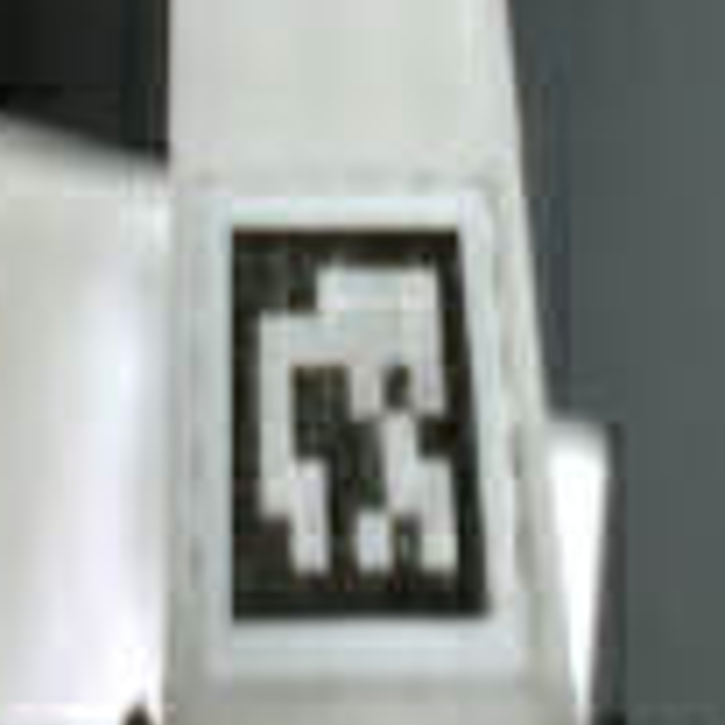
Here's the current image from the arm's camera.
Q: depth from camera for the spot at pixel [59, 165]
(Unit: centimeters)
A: about 19.1 cm
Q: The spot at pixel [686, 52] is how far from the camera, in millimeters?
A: about 219 mm
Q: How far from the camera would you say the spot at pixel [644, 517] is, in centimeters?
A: about 21.7 cm
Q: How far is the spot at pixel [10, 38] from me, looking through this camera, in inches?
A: about 7.5 in
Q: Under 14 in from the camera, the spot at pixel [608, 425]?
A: yes
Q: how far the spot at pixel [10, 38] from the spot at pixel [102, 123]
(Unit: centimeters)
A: about 1.8 cm
